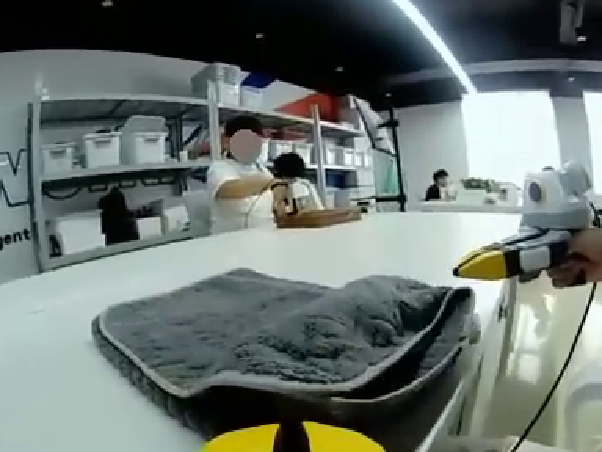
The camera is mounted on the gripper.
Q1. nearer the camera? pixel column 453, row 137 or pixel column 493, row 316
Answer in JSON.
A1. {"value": "pixel column 493, row 316"}

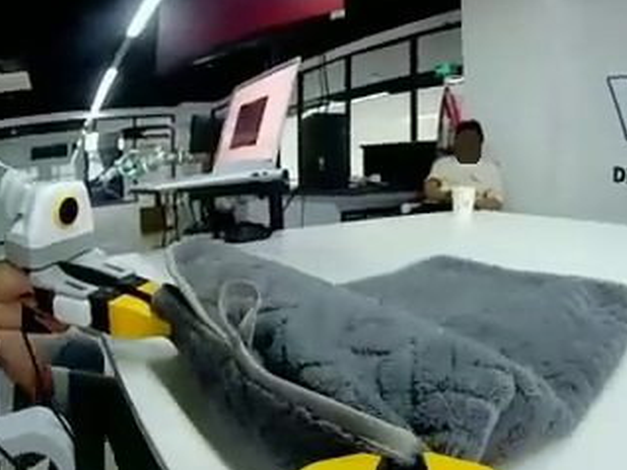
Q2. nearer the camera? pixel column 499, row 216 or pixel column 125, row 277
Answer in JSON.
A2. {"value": "pixel column 125, row 277"}

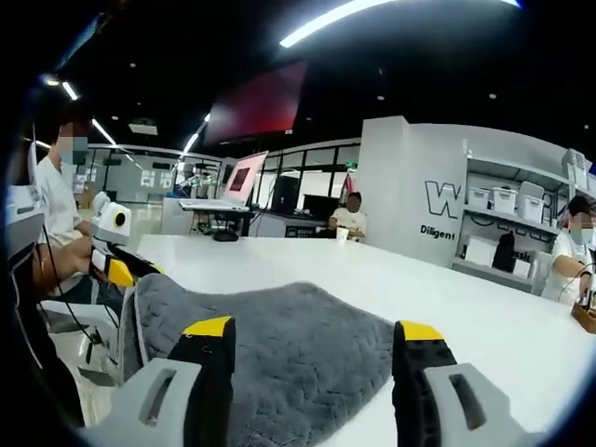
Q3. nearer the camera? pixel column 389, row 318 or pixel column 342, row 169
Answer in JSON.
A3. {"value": "pixel column 389, row 318"}

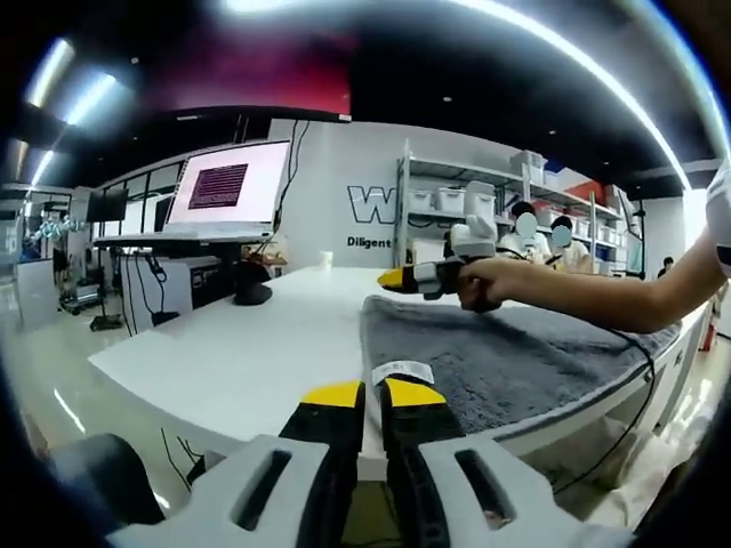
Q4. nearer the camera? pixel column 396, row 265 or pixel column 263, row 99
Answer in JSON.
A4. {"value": "pixel column 263, row 99"}

